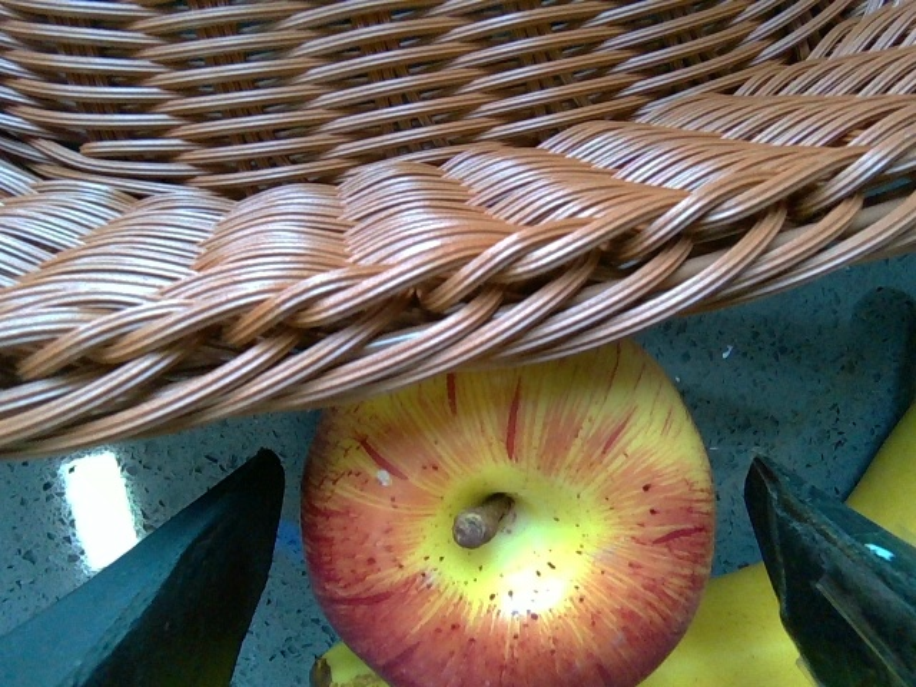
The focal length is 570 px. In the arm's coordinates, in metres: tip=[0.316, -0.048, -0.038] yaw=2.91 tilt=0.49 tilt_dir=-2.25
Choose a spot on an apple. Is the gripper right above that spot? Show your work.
Apple: at (510, 523)
Where the gripper would land: (507, 471)
Error right in the image ≈ -0.001 m
Error up in the image ≈ -0.008 m
Image right, in the arm's axes = (cos(yaw), sin(yaw)) = (cos(2.91), sin(2.91)) = (-0.973, 0.230)
Image up, in the arm's axes = (-sin(yaw), cos(yaw)) = (-0.230, -0.973)
Move = error right × image right + error up × image up = -0.001 × (-0.973, 0.230) + (-0.008) × (-0.230, -0.973) = (0.003, 0.008) m
New position = tip + move = (0.316, -0.048) + (0.003, 0.008) = (0.319, -0.040) m
Length of the move = √(0.003² + 0.008²) = 0.009 m
Lined up (within 0.02 m)? 0.009 < 0.02, so yes
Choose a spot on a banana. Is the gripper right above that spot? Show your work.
Banana: at (736, 643)
Where the gripper would land: (507, 471)
Error right in the image ≈ 0.059 m
Error up in the image ≈ -0.046 m
Image right, in the arm's axes = (cos(yaw), sin(yaw)) = (cos(2.91), sin(2.91)) = (-0.973, 0.230)
Image up, in the arm's axes = (-sin(yaw), cos(yaw)) = (-0.230, -0.973)
Move = error right × image right + error up × image up = 0.059 × (-0.973, 0.230) + (-0.046) × (-0.230, -0.973) = (-0.047, 0.058) m
New position = tip + move = (0.316, -0.048) + (-0.047, 0.058) = (0.269, 0.010) m
Length of the move = √((-0.047)² + 0.058²) = 0.075 m
Lined up (within 0.02 m)? 0.075 ≥ 0.02, so no
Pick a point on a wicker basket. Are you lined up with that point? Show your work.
Wicker basket: at (284, 203)
Where the gripper would land: (507, 471)
Error right in the image ≈ -0.039 m
Error up in the image ≈ 0.048 m
Image right, in the arm's axes = (cos(yaw), sin(yaw)) = (cos(2.91), sin(2.91)) = (-0.973, 0.230)
Image up, in the arm's axes = (-sin(yaw), cos(yaw)) = (-0.230, -0.973)
Move = error right × image right + error up × image up = -0.039 × (-0.973, 0.230) + 0.048 × (-0.230, -0.973) = (0.027, -0.056) m
New position = tip + move = (0.316, -0.048) + (0.027, -0.056) = (0.343, -0.104) m
Length of the move = √(0.027² + (-0.056)²) = 0.062 m
Lined up (within 0.02 m)? 0.062 ≥ 0.02, so no
